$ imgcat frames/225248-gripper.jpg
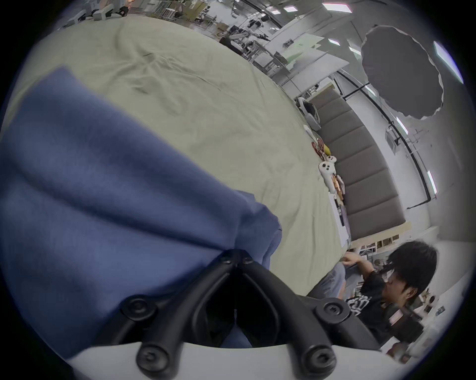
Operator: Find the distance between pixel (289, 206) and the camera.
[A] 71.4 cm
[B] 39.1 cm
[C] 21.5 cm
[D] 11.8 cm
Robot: C
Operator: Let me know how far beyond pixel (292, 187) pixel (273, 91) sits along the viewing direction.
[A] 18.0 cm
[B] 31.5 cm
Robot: B
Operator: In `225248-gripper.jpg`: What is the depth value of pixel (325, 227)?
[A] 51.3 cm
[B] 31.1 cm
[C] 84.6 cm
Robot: B
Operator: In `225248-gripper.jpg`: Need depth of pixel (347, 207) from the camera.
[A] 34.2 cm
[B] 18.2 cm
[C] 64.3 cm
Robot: C
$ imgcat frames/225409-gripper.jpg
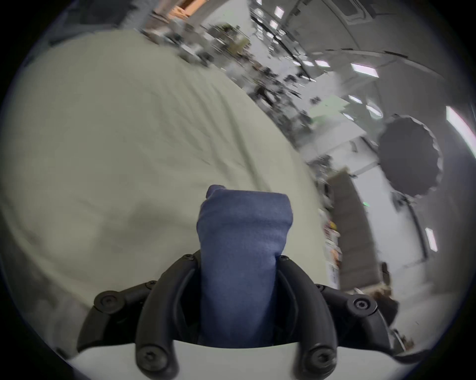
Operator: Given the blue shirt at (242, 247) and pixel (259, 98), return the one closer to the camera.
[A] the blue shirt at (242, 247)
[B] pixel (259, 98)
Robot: A
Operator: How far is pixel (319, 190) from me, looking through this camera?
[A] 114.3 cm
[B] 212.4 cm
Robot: A
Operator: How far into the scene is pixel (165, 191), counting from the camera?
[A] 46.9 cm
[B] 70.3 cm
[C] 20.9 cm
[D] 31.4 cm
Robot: C
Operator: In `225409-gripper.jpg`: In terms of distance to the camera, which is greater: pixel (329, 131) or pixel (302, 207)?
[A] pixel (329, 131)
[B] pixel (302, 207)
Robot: A
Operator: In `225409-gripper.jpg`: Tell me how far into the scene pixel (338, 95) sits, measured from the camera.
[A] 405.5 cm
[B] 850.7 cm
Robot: A
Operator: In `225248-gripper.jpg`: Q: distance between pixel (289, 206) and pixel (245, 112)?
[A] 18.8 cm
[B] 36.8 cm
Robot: A
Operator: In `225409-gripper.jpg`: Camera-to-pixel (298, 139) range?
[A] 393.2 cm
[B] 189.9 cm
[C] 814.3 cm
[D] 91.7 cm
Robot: A
